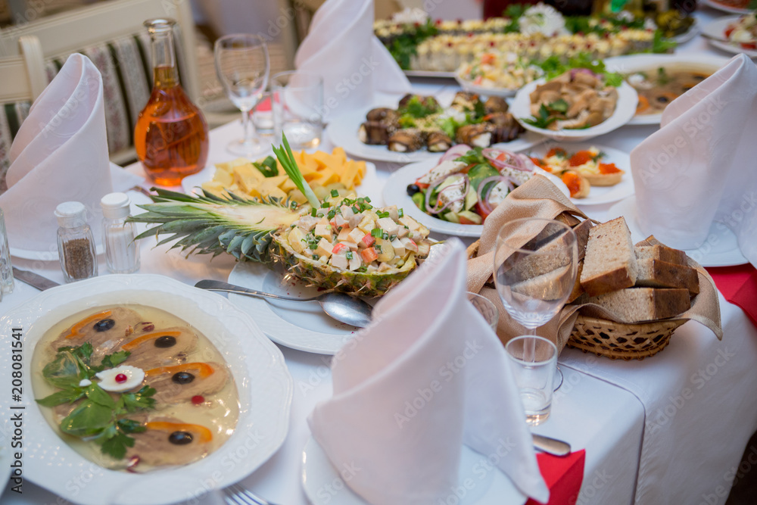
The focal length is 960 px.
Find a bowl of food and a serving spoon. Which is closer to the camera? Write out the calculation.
Bowl of food: pixel (575, 104), depth: about 142.4 cm
Serving spoon: pixel (326, 300), depth: about 100.0 cm
Compare the depths: 100.0 < 142.4
Closer to the camera: serving spoon
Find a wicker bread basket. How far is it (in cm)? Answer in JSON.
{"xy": [621, 337], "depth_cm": 91.3}
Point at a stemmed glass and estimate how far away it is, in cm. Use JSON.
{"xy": [534, 272], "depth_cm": 81.2}
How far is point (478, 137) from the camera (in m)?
1.364
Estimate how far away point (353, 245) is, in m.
1.000
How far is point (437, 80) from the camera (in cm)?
177.6
